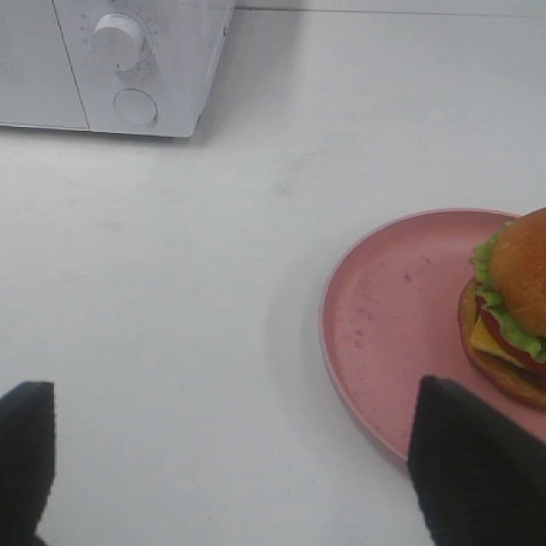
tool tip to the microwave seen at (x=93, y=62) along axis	40.4 cm
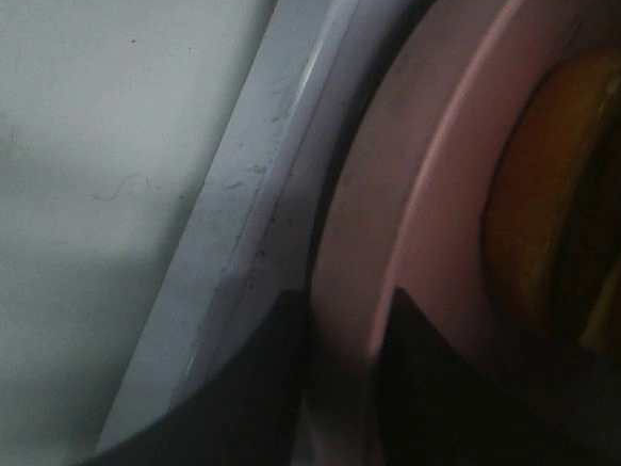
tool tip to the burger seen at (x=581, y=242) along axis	3.1 cm
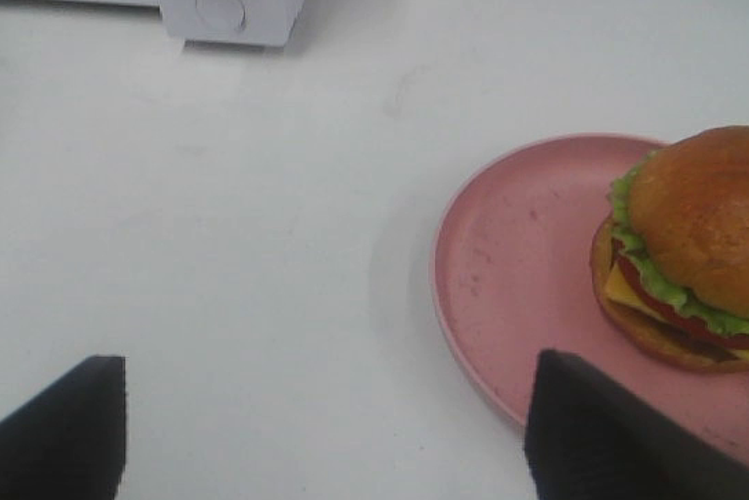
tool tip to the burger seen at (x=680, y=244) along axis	17.5 cm
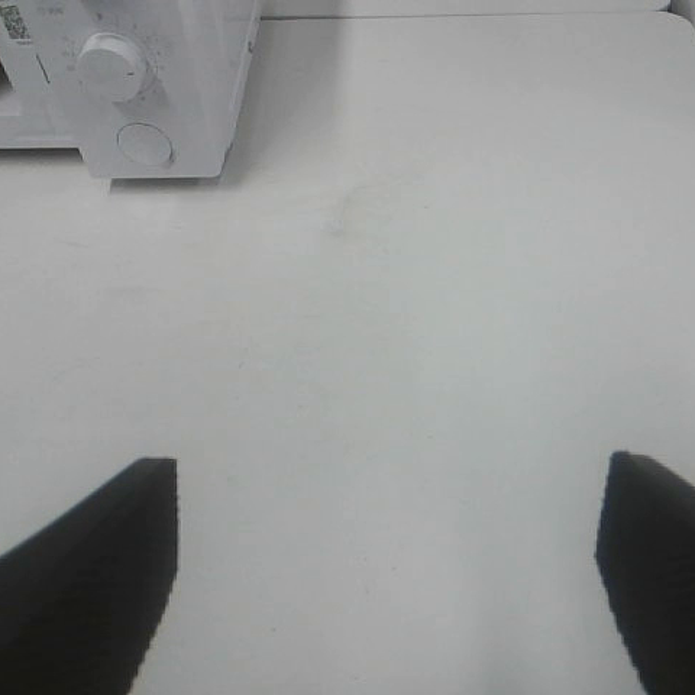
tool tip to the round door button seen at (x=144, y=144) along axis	40.5 cm
